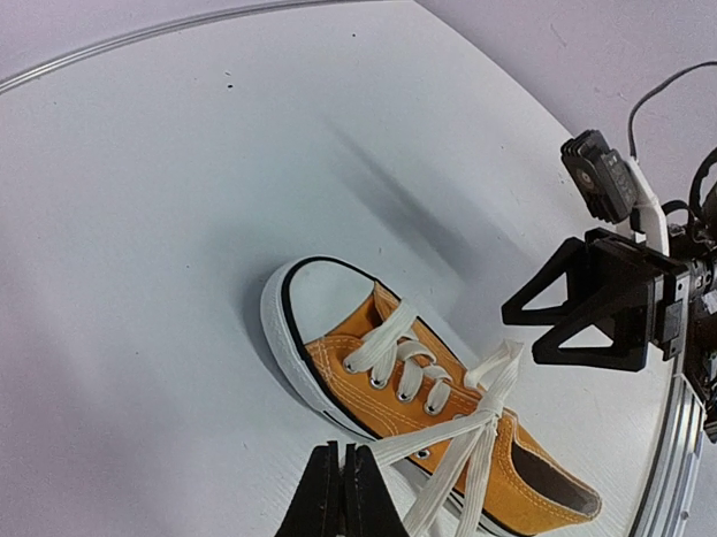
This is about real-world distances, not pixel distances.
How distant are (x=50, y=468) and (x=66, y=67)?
343 mm

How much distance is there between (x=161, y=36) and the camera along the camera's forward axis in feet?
1.074

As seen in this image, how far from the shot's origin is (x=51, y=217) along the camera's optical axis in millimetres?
209

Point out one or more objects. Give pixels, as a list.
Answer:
- white lace (443, 437)

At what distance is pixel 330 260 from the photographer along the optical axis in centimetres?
23.2

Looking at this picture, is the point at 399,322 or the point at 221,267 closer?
the point at 399,322

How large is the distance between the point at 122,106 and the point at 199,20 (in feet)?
0.607

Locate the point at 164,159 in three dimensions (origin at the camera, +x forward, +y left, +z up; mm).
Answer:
(264, 147, 83)

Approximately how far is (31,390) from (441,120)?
45.5 centimetres

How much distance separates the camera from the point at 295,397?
0.737 ft

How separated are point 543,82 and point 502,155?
279 mm

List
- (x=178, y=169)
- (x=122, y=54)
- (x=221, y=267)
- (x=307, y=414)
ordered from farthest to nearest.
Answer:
(x=122, y=54) → (x=178, y=169) → (x=221, y=267) → (x=307, y=414)

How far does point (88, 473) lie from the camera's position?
15.7 cm

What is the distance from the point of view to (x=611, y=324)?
9.22 inches

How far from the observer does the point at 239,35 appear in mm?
370

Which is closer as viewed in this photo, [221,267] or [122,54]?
[221,267]

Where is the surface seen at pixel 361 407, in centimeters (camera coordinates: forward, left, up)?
(20.0, -0.2, -7.4)

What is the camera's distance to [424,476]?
226mm
